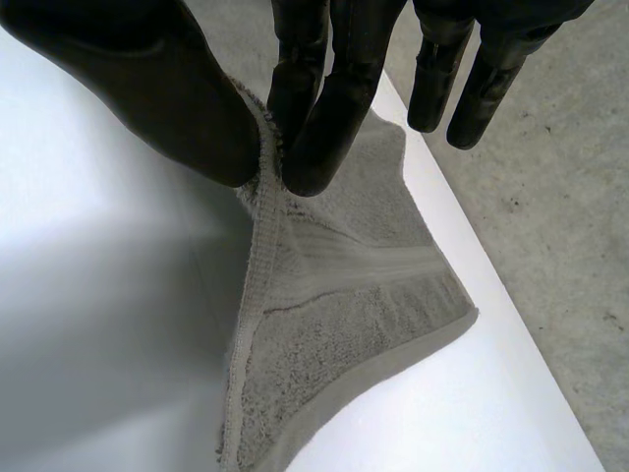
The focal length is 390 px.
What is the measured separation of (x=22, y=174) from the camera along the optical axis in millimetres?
175

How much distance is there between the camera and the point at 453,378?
1.219 ft

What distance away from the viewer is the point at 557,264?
57.0 centimetres

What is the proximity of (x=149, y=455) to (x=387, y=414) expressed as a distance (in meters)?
0.17

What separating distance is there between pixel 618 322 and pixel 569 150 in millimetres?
248

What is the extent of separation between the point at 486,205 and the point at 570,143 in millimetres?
145

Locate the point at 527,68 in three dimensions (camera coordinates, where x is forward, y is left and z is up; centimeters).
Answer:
(58.8, -33.1, 25.2)

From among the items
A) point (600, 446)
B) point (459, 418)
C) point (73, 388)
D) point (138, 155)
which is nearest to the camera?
point (73, 388)

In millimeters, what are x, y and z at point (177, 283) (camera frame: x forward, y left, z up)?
(202, 70, -27)

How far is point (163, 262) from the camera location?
203 mm

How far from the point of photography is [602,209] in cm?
53.4

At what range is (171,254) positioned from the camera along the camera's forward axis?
8.19 inches

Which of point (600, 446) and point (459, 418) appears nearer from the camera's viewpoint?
point (459, 418)

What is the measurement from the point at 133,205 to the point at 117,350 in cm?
7.7

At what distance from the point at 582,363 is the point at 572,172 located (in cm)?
27.6

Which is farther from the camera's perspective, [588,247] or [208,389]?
[588,247]

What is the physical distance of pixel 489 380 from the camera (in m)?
0.42

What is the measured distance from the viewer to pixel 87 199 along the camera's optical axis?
19.0 centimetres

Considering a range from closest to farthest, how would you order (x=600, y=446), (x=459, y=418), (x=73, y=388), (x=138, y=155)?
(x=73, y=388) < (x=138, y=155) < (x=459, y=418) < (x=600, y=446)

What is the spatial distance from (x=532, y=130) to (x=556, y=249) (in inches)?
7.23

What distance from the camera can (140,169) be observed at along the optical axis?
219mm

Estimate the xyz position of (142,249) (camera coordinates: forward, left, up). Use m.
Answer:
(0.198, 0.087, -0.008)

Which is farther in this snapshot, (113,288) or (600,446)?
(600,446)
